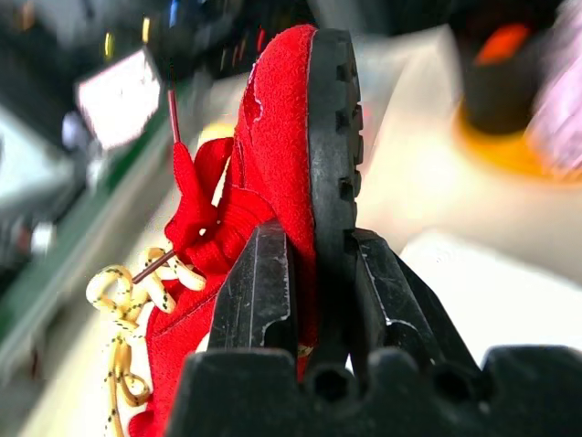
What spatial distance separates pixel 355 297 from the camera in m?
0.08

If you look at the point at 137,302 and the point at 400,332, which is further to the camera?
the point at 137,302

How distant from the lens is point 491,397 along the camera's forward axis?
0.06 metres

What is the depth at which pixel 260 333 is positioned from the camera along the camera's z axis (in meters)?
0.06

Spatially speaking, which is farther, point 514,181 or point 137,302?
point 514,181

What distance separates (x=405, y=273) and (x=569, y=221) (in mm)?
273

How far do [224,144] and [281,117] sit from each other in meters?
0.04

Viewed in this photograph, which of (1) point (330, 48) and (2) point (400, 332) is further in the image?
(1) point (330, 48)

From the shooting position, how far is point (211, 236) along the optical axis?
0.13 meters

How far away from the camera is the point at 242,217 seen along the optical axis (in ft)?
0.39

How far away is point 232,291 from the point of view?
6.9 cm

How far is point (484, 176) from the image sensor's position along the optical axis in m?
0.33

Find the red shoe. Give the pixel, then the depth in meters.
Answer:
(282, 181), 0.091 meters

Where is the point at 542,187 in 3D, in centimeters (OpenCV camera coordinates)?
(20.8, -2.5, 30.0)

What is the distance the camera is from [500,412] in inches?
2.06

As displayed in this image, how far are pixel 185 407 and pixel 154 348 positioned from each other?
0.312 feet

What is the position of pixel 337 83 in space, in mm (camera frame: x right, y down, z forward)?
(12, -36, 96)

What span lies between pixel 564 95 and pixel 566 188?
3.67 inches
